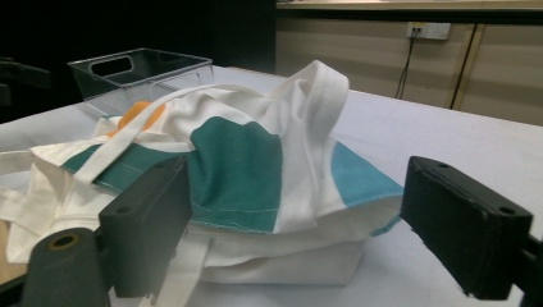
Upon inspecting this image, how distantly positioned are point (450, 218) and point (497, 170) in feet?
0.974

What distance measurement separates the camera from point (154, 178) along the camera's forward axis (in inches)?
3.17

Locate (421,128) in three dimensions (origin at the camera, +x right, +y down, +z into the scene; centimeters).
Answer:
(20.9, -3.4, 38.4)

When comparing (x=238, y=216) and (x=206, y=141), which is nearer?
(x=238, y=216)

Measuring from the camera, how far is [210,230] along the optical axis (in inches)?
7.57

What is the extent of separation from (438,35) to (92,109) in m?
1.441

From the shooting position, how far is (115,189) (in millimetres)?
209

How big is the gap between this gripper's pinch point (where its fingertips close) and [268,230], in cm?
7.8

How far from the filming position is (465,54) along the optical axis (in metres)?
1.271

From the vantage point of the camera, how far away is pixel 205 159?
232 millimetres

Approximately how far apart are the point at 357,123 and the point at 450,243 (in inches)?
13.87

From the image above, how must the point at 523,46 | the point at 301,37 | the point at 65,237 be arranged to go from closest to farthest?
the point at 65,237
the point at 523,46
the point at 301,37

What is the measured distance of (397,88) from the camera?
1.507 m

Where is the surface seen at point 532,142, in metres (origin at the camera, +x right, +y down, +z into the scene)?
(0.316, -0.013, 0.335)

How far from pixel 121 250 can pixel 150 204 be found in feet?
0.039

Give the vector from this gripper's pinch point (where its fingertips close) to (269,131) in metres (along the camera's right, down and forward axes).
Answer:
(-0.010, -0.027, 0.143)

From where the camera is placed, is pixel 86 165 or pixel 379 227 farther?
pixel 86 165

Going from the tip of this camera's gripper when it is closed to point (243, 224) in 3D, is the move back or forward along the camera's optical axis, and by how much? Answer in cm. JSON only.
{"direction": "forward", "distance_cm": 7.3}

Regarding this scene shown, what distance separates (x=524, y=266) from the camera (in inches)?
2.38

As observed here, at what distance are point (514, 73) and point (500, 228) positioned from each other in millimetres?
1573

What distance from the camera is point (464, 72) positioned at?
4.298ft

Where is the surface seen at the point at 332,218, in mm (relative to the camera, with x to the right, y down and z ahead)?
(38, 40, 172)

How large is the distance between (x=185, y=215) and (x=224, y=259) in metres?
0.108

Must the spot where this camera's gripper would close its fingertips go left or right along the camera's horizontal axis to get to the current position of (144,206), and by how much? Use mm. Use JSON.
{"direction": "left", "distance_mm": 40}

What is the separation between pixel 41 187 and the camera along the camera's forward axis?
0.249m

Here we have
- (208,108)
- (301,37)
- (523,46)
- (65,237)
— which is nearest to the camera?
(65,237)

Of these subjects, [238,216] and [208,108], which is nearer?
[238,216]
